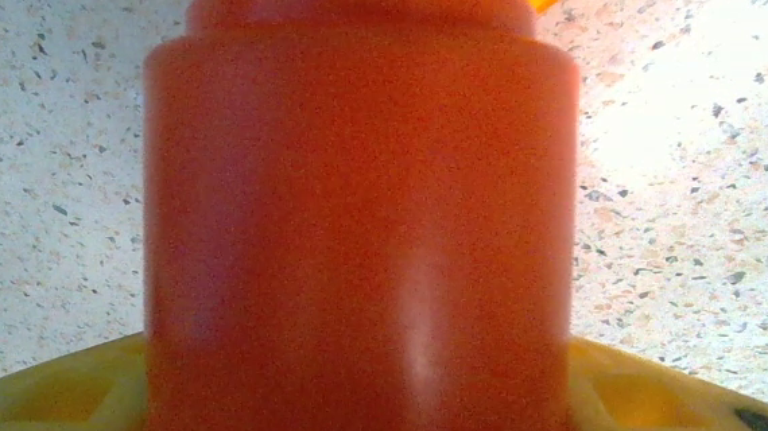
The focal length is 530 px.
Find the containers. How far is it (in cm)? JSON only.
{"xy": [361, 186], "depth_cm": 5.4}
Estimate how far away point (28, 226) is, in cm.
18.9
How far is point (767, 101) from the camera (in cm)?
10.2
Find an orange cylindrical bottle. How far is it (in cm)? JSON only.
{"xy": [356, 213], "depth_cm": 5.4}
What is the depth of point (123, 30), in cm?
13.0
